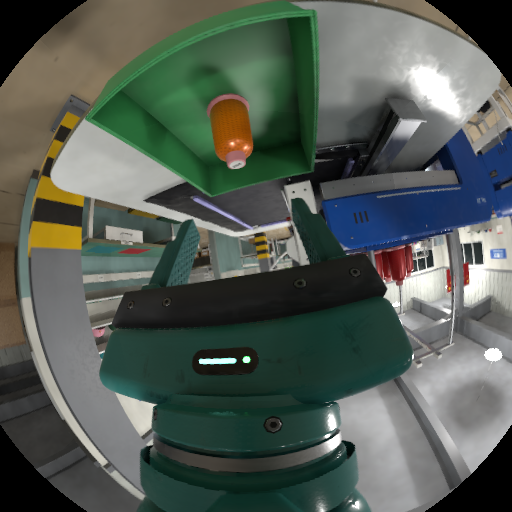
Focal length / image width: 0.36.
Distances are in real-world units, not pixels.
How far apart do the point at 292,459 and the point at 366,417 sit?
4.544m

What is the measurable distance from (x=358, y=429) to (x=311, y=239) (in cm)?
431.7

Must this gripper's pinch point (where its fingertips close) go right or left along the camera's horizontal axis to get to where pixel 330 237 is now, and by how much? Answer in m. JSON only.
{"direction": "right", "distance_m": 0.051}

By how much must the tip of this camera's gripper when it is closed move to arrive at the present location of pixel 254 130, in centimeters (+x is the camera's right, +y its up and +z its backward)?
(0.8, 19.9, -13.6)

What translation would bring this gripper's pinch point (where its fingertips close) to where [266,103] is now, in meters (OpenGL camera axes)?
(0.027, 0.207, -0.070)

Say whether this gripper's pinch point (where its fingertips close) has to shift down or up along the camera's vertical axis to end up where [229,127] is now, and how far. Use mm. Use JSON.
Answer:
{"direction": "up", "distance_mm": 128}

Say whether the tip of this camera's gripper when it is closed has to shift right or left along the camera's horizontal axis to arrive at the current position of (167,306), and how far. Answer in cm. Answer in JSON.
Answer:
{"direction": "left", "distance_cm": 2.3}

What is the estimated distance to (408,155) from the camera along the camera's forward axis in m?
0.369

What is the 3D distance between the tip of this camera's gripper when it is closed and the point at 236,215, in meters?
0.666

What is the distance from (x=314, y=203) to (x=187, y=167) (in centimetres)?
29.7

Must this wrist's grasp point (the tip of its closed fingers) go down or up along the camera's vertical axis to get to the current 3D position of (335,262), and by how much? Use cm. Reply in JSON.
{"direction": "down", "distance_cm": 3.4}

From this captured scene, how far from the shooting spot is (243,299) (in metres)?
0.060

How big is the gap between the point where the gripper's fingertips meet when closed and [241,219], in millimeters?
741

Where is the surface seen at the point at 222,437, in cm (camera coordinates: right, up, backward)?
(-0.7, -3.6, -2.4)

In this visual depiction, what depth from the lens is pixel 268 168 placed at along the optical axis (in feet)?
1.150

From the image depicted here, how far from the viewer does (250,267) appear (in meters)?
6.455

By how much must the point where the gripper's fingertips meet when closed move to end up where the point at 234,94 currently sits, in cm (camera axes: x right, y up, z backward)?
(-2.0, 19.8, -4.1)

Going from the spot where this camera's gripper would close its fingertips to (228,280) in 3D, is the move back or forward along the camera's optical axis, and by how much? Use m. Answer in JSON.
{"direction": "back", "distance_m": 0.081}

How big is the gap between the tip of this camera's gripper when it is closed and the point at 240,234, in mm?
1141

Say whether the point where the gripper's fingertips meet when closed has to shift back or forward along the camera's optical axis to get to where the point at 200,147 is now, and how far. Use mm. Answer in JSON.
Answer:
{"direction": "forward", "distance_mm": 157}
